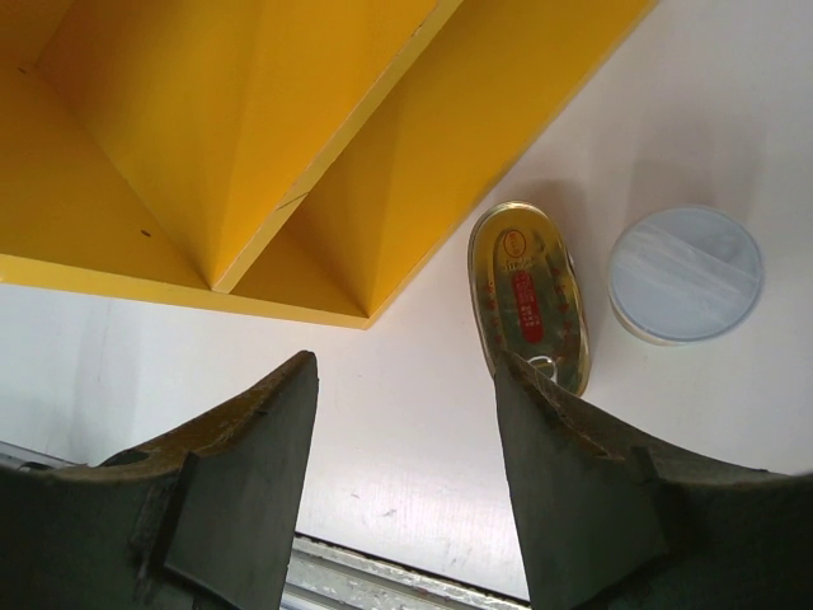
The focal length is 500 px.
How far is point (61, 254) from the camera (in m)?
0.184
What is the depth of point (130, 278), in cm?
20.5
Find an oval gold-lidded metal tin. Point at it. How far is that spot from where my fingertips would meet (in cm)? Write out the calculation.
Where the fingertips would meet: pixel (404, 361), depth ≈ 14.9 cm
Oval gold-lidded metal tin: pixel (526, 299), depth ≈ 33.8 cm
Ahead = object depth - fingertip depth = 33.8 - 14.9 = 18.9 cm
Right of the fingertips ≈ 8.1 cm
Down from the fingertips ≈ -2.1 cm
Total distance = √(ahead² + right² + down²) = √(18.9² + 8.1² + (-2.1)²) = 20.7 cm
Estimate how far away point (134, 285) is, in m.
0.208
